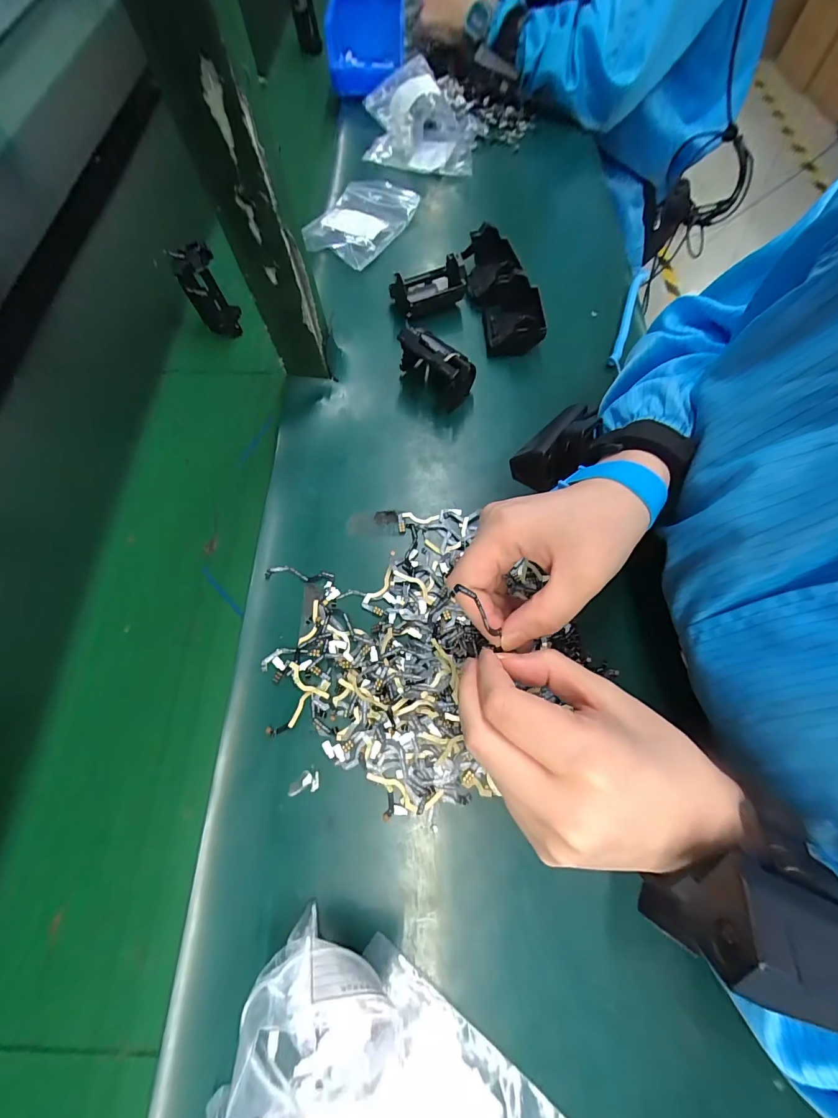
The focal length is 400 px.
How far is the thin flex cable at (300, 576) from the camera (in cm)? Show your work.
Opposite edges: (265, 571), (335, 579)
Real size ≈ 5.5 cm
Size in the image = √((335 - 265)² + (579 - 571)²) = 70 px
Distance from the camera = focal length × real size / size in the image = 400 × 5.5 / 70 = 31.4 cm
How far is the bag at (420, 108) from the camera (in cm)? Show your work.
Opposite edges: (419, 54), (419, 174)
Real size ≈ 15.7 cm
Size in the image = 174 - 54 = 120 px
Distance from the camera = focal length × real size / size in the image = 400 × 15.7 / 120 = 52.3 cm
